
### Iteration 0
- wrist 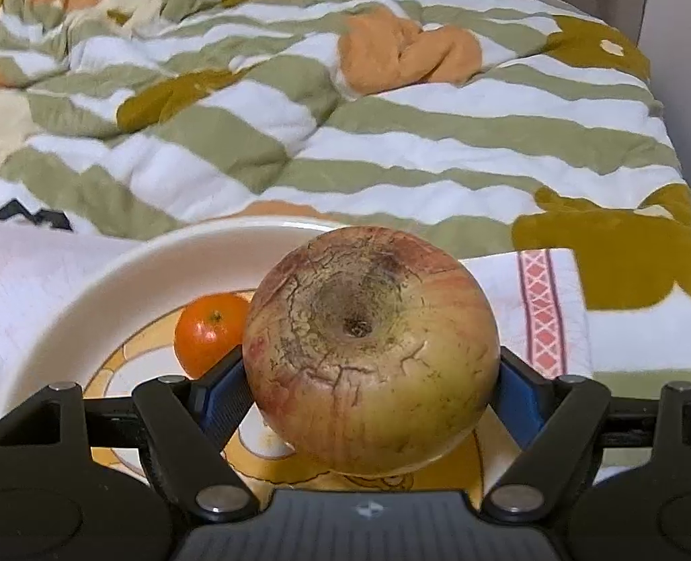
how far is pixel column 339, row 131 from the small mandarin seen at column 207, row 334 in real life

49.1 centimetres

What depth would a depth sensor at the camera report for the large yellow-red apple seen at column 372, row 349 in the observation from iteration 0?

11.0 centimetres


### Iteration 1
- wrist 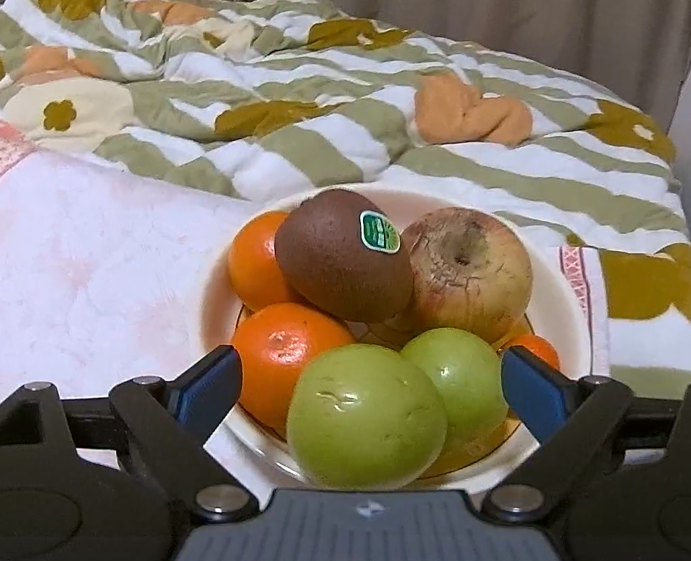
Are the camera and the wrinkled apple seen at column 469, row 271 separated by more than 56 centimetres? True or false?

false

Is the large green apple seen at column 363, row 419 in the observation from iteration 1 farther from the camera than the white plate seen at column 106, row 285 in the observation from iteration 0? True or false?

false

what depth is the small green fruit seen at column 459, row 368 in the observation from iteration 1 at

19.7 centimetres

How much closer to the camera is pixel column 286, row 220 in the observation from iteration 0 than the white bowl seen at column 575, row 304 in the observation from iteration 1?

4.2 centimetres

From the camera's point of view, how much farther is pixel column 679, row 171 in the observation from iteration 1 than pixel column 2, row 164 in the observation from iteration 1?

60.7 centimetres

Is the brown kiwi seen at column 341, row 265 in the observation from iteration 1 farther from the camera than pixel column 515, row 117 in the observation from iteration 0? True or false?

false

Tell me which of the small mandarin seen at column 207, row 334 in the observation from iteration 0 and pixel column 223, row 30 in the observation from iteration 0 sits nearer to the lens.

the small mandarin seen at column 207, row 334 in the observation from iteration 0

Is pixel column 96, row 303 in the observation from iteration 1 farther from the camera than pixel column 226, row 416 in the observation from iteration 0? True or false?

true

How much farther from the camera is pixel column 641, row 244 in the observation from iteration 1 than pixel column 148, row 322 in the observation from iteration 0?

39.0 centimetres

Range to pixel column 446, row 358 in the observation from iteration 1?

20.1 centimetres

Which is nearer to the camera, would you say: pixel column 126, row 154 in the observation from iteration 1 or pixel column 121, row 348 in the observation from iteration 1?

pixel column 121, row 348 in the observation from iteration 1

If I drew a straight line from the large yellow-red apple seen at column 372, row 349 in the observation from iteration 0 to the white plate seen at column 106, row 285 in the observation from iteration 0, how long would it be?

13.5 centimetres

